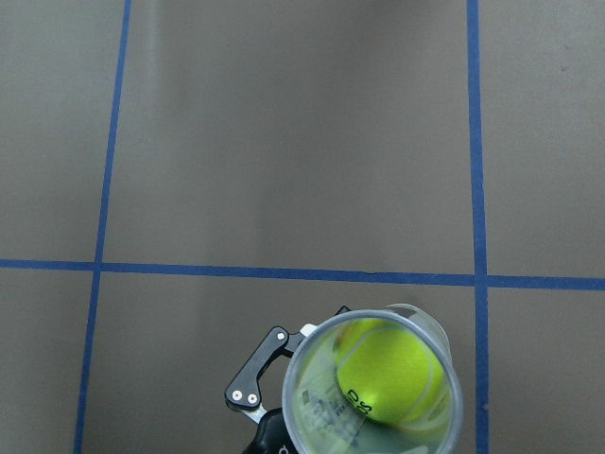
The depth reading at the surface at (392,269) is 15.7 inches.
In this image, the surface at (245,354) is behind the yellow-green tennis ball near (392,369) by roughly 7.2 inches.
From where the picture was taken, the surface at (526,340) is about 14.2 inches away.
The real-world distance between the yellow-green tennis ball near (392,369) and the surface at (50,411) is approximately 16.8 inches.
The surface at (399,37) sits 17.0 inches from the camera.
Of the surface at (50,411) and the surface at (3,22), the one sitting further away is the surface at (3,22).
